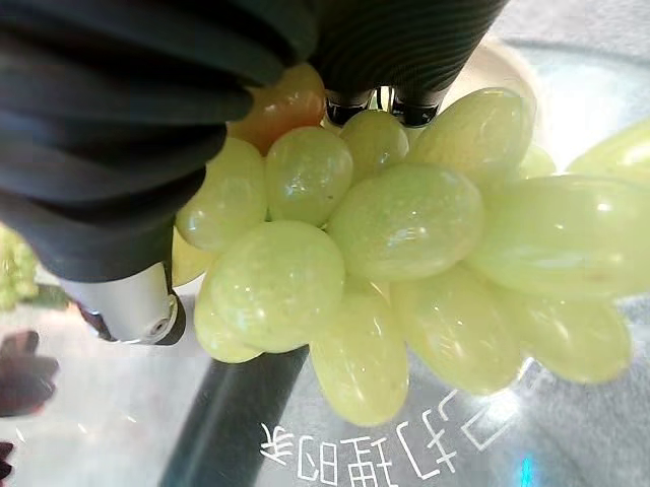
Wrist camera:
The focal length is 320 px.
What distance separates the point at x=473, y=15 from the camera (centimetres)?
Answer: about 6.9 centimetres
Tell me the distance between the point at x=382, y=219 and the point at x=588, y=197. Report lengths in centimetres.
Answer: about 4.1 centimetres
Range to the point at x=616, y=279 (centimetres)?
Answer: about 6.7 centimetres
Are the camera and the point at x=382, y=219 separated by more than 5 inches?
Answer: no
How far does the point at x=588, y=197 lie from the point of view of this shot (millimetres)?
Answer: about 66 millimetres
